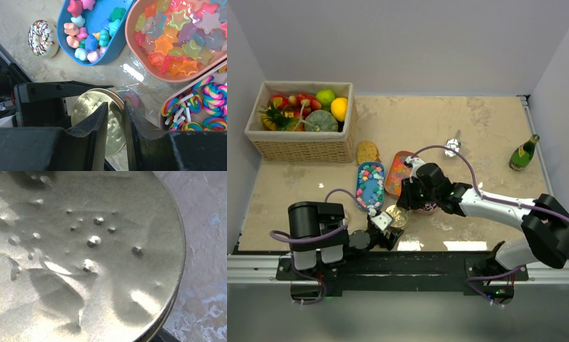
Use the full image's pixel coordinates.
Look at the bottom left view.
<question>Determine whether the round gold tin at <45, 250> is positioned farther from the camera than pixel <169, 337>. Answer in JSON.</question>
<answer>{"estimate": false}</answer>
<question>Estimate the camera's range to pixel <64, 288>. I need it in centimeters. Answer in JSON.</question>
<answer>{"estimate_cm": 8.6}</answer>
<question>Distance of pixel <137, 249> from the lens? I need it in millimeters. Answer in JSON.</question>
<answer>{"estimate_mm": 94}</answer>
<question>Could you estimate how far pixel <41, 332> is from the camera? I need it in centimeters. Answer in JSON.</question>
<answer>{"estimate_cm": 7.9}</answer>
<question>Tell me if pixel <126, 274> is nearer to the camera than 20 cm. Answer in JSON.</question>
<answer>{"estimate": true}</answer>
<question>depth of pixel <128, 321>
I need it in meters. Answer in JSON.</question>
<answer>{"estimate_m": 0.084}</answer>
